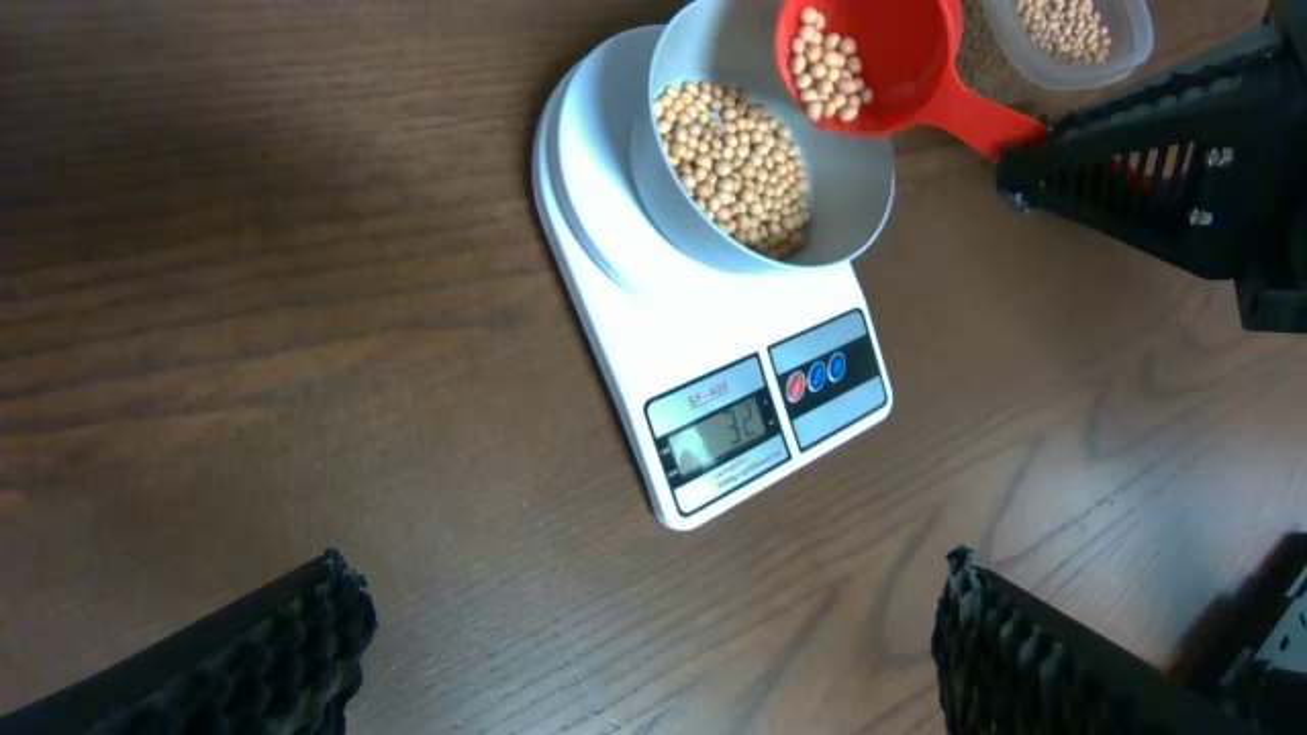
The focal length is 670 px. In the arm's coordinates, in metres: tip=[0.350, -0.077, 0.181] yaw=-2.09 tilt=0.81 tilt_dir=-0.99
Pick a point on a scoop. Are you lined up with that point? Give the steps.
Scoop: at (909, 68)
Where the gripper would land, going straight down: (444, 557)
Offset right in the image ≈ 0.125 m
Offset up in the image ≈ 0.174 m
Image right, in the arm's axes = (cos(yaw), sin(yaw)) = (cos(-2.09), sin(-2.09)) = (-0.496, -0.868)
Image up, in the arm's axes = (-sin(yaw), cos(yaw)) = (0.868, -0.496)
Move = offset right × image right + offset up × image up = 0.125 × (-0.496, -0.868) + 0.174 × (0.868, -0.496) = (0.089, -0.195) m
New position = tip + move = (0.350, -0.077) + (0.089, -0.195) = (0.439, -0.272) m
Length of the move = √(0.089² + (-0.195)²) = 0.214 m
Lined up (within 0.02 m)? 0.214 ≥ 0.02, so no
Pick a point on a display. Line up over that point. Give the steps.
Display: at (732, 427)
Where the gripper would land, going straight down: (444, 557)
Offset right in the image ≈ 0.122 m
Offset up in the image ≈ 0.059 m
Image right, in the arm's axes = (cos(yaw), sin(yaw)) = (cos(-2.09), sin(-2.09)) = (-0.496, -0.868)
Image up, in the arm's axes = (-sin(yaw), cos(yaw)) = (0.868, -0.496)
Move = offset right × image right + offset up × image up = 0.122 × (-0.496, -0.868) + 0.059 × (0.868, -0.496) = (-0.009, -0.135) m
New position = tip + move = (0.350, -0.077) + (-0.009, -0.135) = (0.341, -0.212) m
Length of the move = √((-0.009)² + (-0.135)²) = 0.135 m
Already lined up (within 0.02 m)? 0.135 ≥ 0.02, so no
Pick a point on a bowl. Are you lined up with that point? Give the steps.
Bowl: at (715, 43)
Where the gripper would land, going straight down: (444, 557)
Offset right in the image ≈ 0.084 m
Offset up in the image ≈ 0.221 m
Image right, in the arm's axes = (cos(yaw), sin(yaw)) = (cos(-2.09), sin(-2.09)) = (-0.496, -0.868)
Image up, in the arm's axes = (-sin(yaw), cos(yaw)) = (0.868, -0.496)
Move = offset right × image right + offset up × image up = 0.084 × (-0.496, -0.868) + 0.221 × (0.868, -0.496) = (0.150, -0.183) m
New position = tip + move = (0.350, -0.077) + (0.150, -0.183) = (0.500, -0.260) m
Length of the move = √(0.150² + (-0.183)²) = 0.237 m
Lined up (within 0.02 m)? 0.237 ≥ 0.02, so no
